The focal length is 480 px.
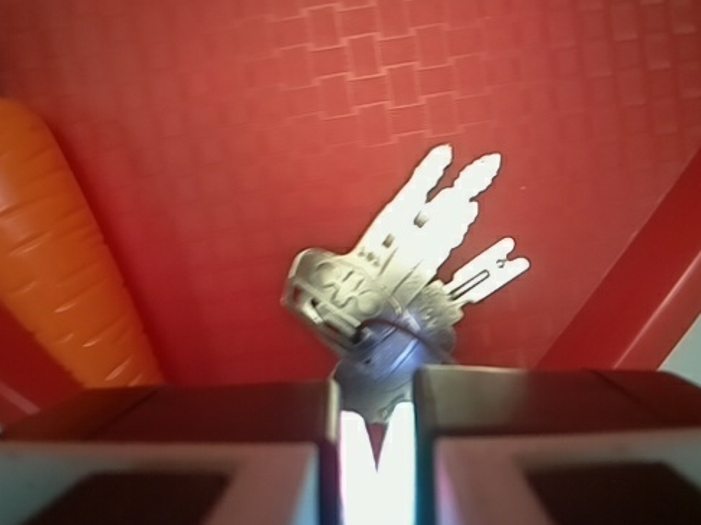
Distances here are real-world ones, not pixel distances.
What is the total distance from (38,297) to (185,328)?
1.37 inches

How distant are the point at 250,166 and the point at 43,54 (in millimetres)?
57

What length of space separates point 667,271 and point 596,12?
0.07 metres

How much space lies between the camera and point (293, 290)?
0.12m

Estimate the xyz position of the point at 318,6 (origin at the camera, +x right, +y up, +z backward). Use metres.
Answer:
(-0.008, 0.061, -0.111)

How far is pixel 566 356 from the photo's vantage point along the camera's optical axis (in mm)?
122

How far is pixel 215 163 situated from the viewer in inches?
4.61

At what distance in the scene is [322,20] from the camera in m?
0.11

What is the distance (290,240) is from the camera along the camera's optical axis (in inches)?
4.77

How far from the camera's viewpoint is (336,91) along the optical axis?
11.5cm

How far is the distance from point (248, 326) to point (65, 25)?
8.7cm

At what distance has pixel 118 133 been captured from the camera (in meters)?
0.11

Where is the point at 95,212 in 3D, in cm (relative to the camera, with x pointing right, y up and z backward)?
(-6.4, 1.2, -11.9)

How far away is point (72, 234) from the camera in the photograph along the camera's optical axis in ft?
0.35

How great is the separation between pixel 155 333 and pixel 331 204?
0.188 ft

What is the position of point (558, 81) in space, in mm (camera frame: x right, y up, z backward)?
(53, 46, -116)

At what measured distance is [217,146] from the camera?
11.6cm

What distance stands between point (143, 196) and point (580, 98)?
0.371 feet
